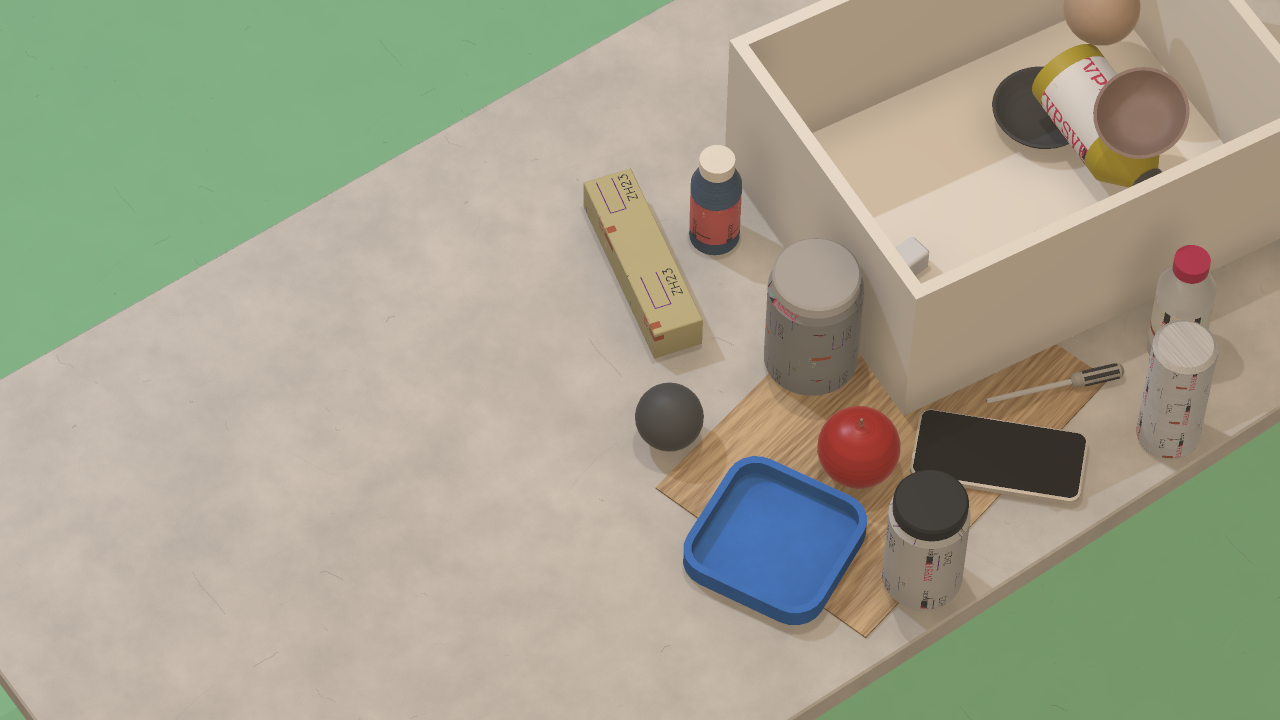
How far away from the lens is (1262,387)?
362.9cm

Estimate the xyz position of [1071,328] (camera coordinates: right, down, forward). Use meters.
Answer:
(0.362, -0.026, 3.642)

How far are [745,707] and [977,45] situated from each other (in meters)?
0.684

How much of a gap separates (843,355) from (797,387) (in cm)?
5.3

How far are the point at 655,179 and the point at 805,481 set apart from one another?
0.345 metres

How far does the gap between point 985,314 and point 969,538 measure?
0.602 ft

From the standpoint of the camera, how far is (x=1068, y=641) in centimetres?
427.5

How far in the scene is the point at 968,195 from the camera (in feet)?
12.242

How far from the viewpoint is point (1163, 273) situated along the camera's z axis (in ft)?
11.743

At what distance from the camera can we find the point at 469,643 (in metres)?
3.484

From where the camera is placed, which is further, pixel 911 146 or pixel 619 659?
pixel 911 146

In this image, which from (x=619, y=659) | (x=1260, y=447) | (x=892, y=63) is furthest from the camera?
(x=1260, y=447)

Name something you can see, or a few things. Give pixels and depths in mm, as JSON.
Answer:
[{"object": "ball", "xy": [669, 417], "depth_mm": 3542}, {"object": "tray", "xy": [775, 540], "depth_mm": 3535}]

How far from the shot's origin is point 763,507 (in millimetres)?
3553

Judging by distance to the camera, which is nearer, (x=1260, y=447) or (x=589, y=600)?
(x=589, y=600)

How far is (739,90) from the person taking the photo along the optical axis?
364.1 cm

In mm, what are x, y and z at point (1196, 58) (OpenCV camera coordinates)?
(480, -260, 3743)

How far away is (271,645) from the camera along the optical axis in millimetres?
3482
